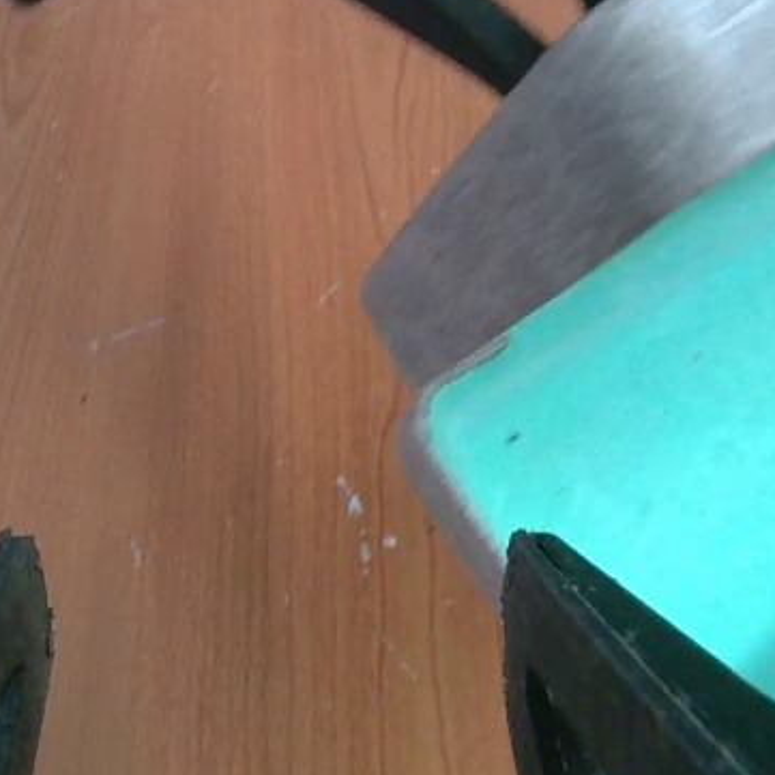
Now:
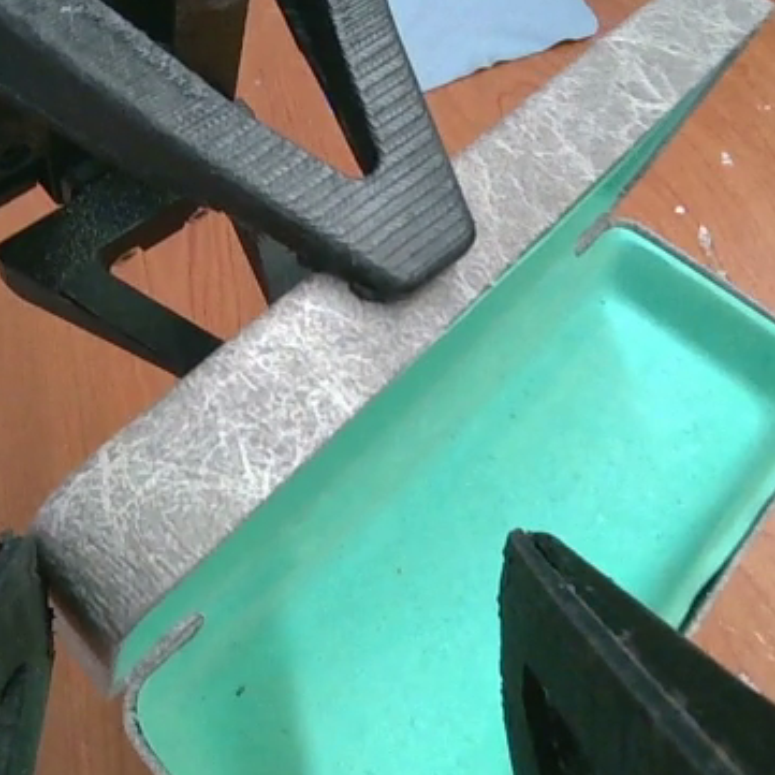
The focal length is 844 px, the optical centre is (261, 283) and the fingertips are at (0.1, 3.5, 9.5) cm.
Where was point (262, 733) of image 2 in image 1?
[538, 486]
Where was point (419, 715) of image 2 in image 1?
[710, 509]
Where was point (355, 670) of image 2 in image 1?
[640, 447]
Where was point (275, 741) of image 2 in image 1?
[551, 498]
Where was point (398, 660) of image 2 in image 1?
[689, 448]
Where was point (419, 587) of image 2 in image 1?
[719, 378]
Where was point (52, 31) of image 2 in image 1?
out of view
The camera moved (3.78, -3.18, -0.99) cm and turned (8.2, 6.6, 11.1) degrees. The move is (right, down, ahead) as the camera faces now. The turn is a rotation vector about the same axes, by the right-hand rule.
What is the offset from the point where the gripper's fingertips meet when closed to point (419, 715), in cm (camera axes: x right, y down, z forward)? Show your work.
Same point in image 1: (710, 509)
Lens distortion: small
With the camera's turn undone = (710, 509) rotated by (-8.2, -6.6, -11.1) degrees = (653, 545)
Disparity in x = 653 - 419 = 234 px
Pixels from centre = 653 - 261 = 392 px
Depth = (focal length · move right - pixels from centre · move ahead) / disparity = (844 · 3.78 - 392 · (-0.99)) / 234 = (3190.32 - (-388.08)) / 234 = 3578.4 / 234 = 15.3 cm
Right of the camera = (x - centre x) · depth / focal length = (419 - 261) · 15.3 / 844 = 2.9 cm
Down from the camera = (y - centre y) · depth / focal length = (715 - 283) · 15.3 / 844 = 7.8 cm
From the fingertips = (right, down, depth) - fingertips = (2.9, 7.8, 15.3) - (0.1, 3.5, 9.5) = (2.8, 4.3, 5.8) cm
Between the fingers? no
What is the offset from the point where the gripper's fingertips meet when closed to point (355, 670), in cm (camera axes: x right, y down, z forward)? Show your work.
Same point in image 1: (640, 447)
Lens distortion: small
With the camera's turn undone = (640, 447) rotated by (-8.2, -6.6, -11.1) degrees = (574, 498)
Disparity in x = 574 - 355 = 219 px
Pixels from centre = 574 - 261 = 313 px
Depth = (focal length · move right - pixels from centre · move ahead) / disparity = (844 · 3.78 - 313 · (-0.99)) / 219 = (3190.32 - (-309.87)) / 219 = 3500.19 / 219 = 16.0 cm
Right of the camera = (x - centre x) · depth / focal length = (355 - 261) · 16.0 / 844 = 1.8 cm
Down from the camera = (y - centre y) · depth / focal length = (670 - 283) · 16.0 / 844 = 7.3 cm
From the fingertips = (right, down, depth) - fingertips = (1.8, 7.3, 16.0) - (0.1, 3.5, 9.5) = (1.7, 3.8, 6.5) cm
Between the fingers? no
